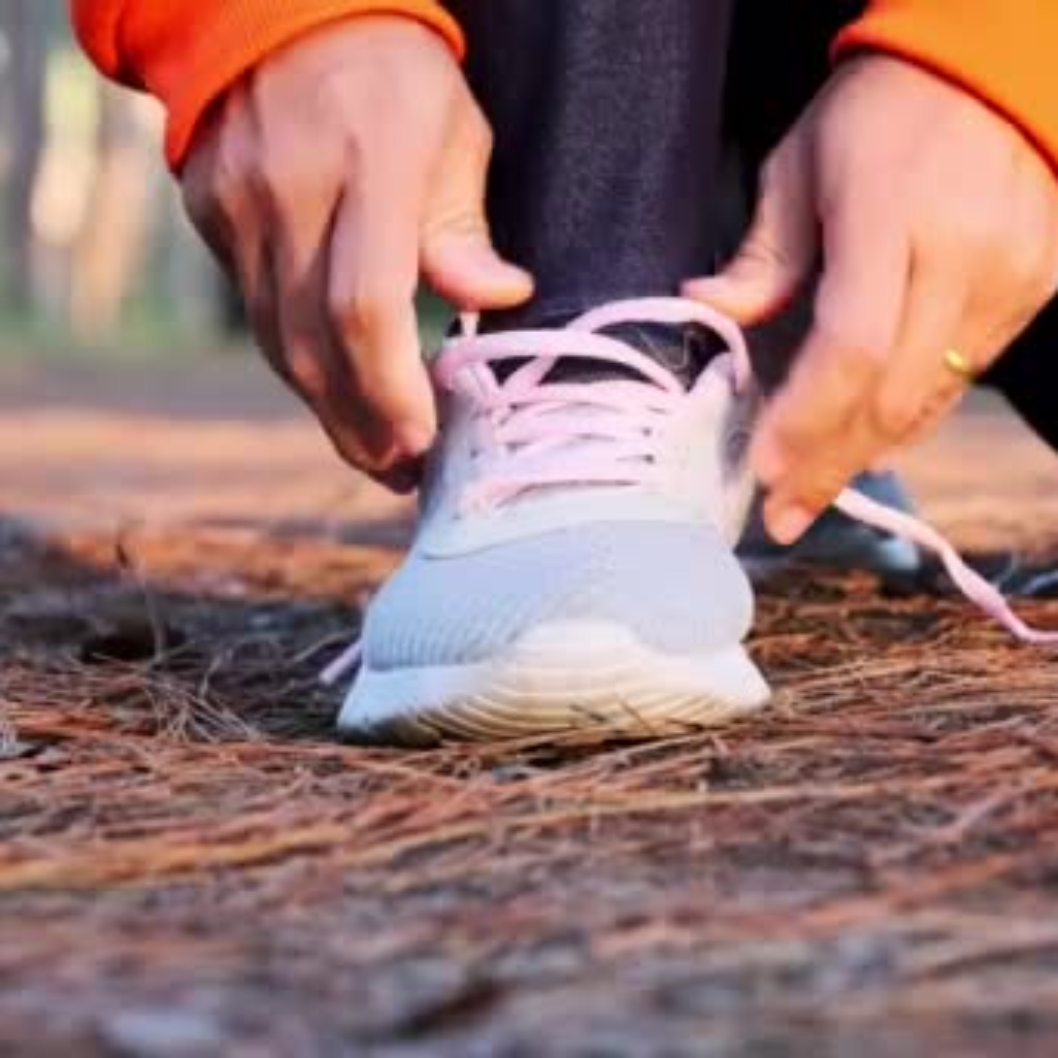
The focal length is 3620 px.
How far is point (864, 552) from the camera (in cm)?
121.2
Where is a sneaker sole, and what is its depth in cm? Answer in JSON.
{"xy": [555, 691], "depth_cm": 85.2}
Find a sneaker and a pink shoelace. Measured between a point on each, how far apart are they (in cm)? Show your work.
Sneaker: at (573, 539), depth: about 87.5 cm
Pink shoelace: at (629, 456), depth: about 89.9 cm
Offset in the image plane: about 2.5 cm
Depth offset = 89.9 - 87.5 = 2.4 cm
Straight-line distance = sqrt(offset in the image plane^2 + depth offset^2) = sqrt(2.5^2 + 2.4^2) = 3.5 cm
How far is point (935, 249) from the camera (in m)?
0.87
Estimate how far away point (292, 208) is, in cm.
89.7
